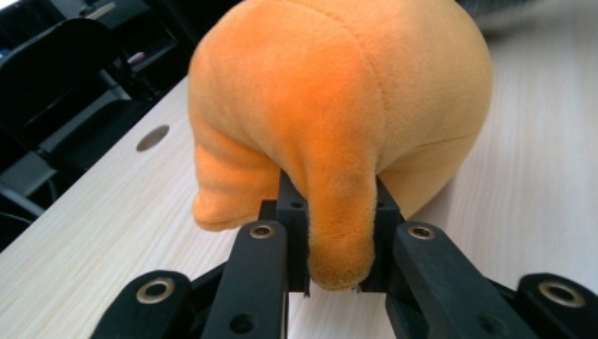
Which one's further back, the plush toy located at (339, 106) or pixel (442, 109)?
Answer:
Pixel (442, 109) is deeper.
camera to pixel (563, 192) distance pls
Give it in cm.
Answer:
Close to 14.4 cm.
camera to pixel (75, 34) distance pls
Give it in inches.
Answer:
Estimated at 41.0 in.
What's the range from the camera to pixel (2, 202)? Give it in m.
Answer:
It's 1.279 m away.
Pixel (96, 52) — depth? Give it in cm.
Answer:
110.9 cm.
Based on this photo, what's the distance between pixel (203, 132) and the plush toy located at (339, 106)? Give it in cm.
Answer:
It's about 4.7 cm.
